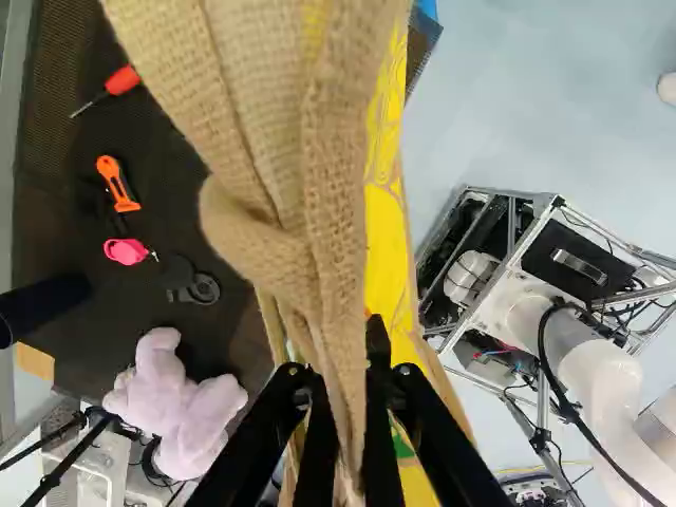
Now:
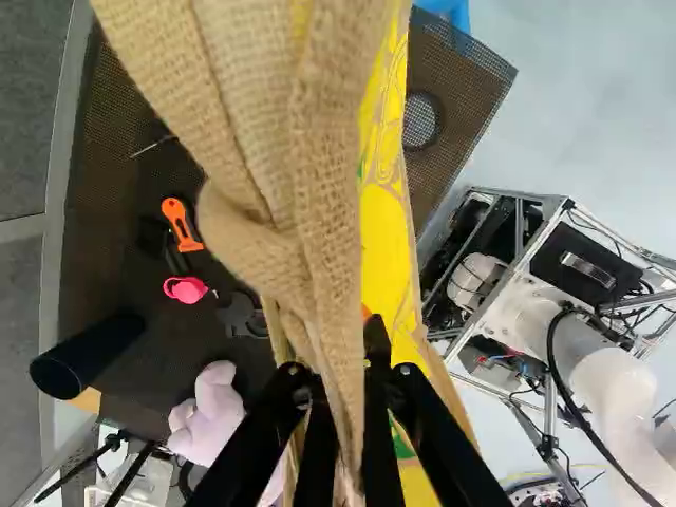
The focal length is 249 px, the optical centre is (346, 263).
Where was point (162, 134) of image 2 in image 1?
[95, 92]
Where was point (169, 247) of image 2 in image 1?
[107, 207]
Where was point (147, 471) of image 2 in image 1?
[102, 443]
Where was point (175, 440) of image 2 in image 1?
[109, 400]
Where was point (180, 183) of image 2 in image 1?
[113, 140]
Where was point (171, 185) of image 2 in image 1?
[106, 143]
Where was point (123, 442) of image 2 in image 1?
[88, 419]
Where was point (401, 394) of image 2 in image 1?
on the gripper
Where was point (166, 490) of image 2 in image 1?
[125, 466]
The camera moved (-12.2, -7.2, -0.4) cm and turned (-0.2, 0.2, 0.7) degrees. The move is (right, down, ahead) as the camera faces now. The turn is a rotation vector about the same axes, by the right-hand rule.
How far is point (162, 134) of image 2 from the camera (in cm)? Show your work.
Same point in image 1: (95, 92)
Lens distortion: too large to triangulate
Depth ≈ 40.7 cm
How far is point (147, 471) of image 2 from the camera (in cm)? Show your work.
Same point in image 1: (102, 443)
Lens distortion: too large to triangulate
Depth ≈ 71.4 cm
